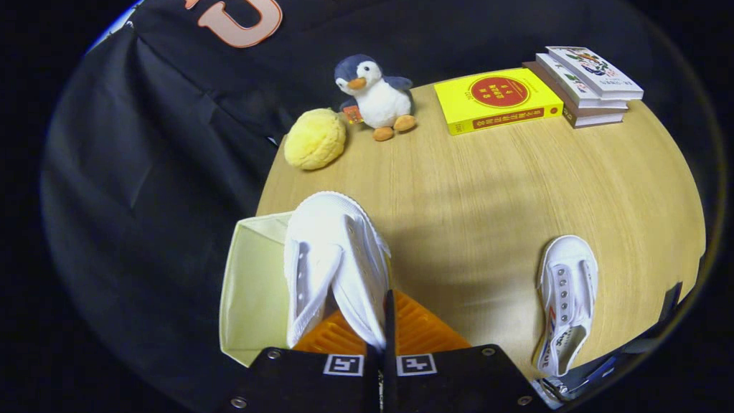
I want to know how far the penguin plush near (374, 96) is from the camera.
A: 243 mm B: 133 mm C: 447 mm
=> C
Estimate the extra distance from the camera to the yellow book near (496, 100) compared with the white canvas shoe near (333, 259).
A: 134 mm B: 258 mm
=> B
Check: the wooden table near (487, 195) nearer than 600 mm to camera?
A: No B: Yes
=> B
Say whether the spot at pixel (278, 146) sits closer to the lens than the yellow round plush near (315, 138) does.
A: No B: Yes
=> A
